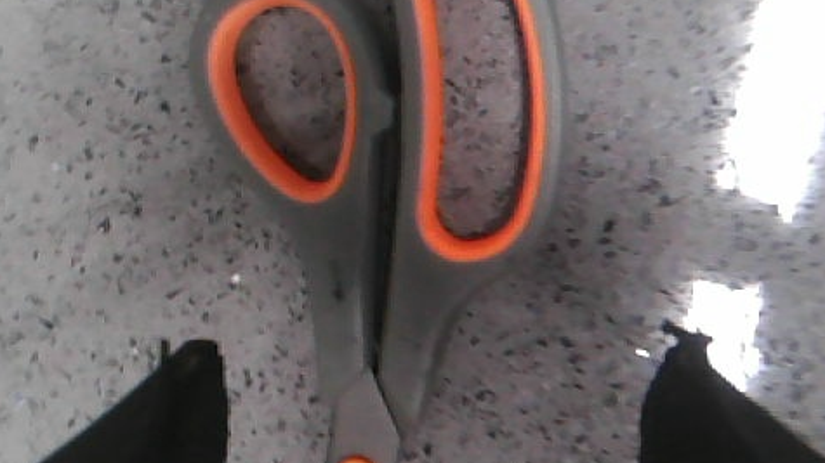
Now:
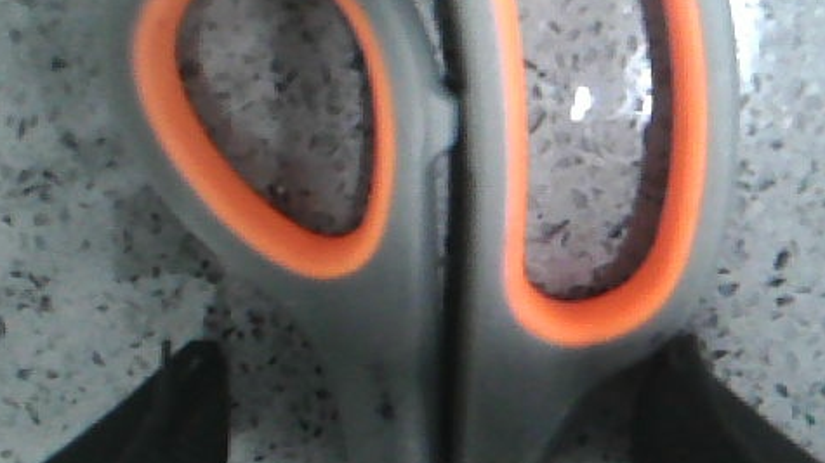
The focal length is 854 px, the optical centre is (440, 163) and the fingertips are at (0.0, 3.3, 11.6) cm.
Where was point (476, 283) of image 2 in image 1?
[401, 215]
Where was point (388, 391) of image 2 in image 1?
[340, 281]
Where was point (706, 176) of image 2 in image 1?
[544, 155]
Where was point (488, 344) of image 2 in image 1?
[404, 254]
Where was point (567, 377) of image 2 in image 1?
[453, 283]
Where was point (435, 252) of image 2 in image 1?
[381, 198]
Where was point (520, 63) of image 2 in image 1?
[438, 77]
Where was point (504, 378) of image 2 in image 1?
[413, 279]
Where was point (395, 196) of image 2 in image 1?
[353, 152]
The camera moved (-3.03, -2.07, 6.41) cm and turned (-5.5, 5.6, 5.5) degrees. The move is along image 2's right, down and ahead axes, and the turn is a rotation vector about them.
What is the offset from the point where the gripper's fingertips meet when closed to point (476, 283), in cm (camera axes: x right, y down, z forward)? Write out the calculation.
In image 1: (401, 215)
Lens distortion: small
With the camera's turn undone = (401, 215) rotated by (5.5, -5.6, -5.5) degrees = (318, 141)
Disparity in x = 318 - 476 = -158 px
Pixels from centre = 318 - 440 = -122 px
Depth = (focal length * move right - pixels from centre * move ahead) / disparity = (854 * (-3.03) - (-122) * 6.41) / (-158) = (-2587.62 - (-782.02)) / (-158) = -1805.6 / (-158) = 11.4 cm
Right of the camera = (x - centre x) * depth / focal length = (476 - 440) * 11.4 / 854 = 0.5 cm
Down from the camera = (y - centre y) * depth / focal length = (283 - 163) * 11.4 / 854 = 1.6 cm
From the fingertips = (right, down, depth) - fingertips = (0.5, 1.6, 11.4) - (0.0, 3.3, 11.6) = (0.5, -1.7, -0.2) cm
If I closed now, would that point be between the fingertips? maybe
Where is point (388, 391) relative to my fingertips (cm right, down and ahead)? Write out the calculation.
In image 1: (340, 281)
Lens distortion: small
With the camera's turn undone = (340, 281) rotated by (5.5, -5.6, -5.5) degrees = (264, 213)
Disparity in y = 213 - 391 = -178 px
Pixels from centre = 213 - 163 = 50 px
Depth = (focal length * move down - pixels from centre * move ahead) / disparity = (854 * (-2.07) - 50 * 6.41) / (-178) = (-1767.78 - 320.5) / (-178) = -2088.28 / (-178) = 11.7 cm
Right of the camera = (x - centre x) * depth / focal length = (388 - 440) * 11.7 / 854 = -0.7 cm
Down from the camera = (y - centre y) * depth / focal length = (391 - 163) * 11.7 / 854 = 3.1 cm
From the fingertips = (right, down, depth) - fingertips = (-0.7, 3.1, 11.7) - (0.0, 3.3, 11.6) = (-0.7, -0.2, 0.1) cm
If I closed now, would that point be between the fingertips? yes
